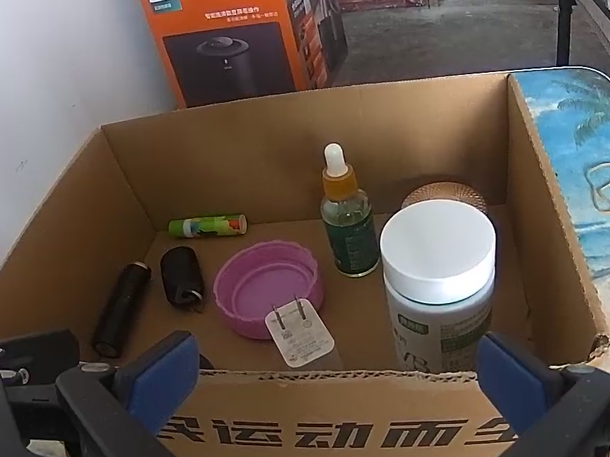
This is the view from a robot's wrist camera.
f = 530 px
Q: How far should the jaws open to grab the dropper bottle? Roughly is fine. Don't use digits.
A: Thirty-two millimetres
Q: How far does the purple lid lie from the point of view of this shot? Roughly is fine. Don't use digits.
A: Three hundred seventy-six millimetres
Q: Need the closer of the dropper bottle and the box at pixel (256, 28) to the camera.
A: The dropper bottle
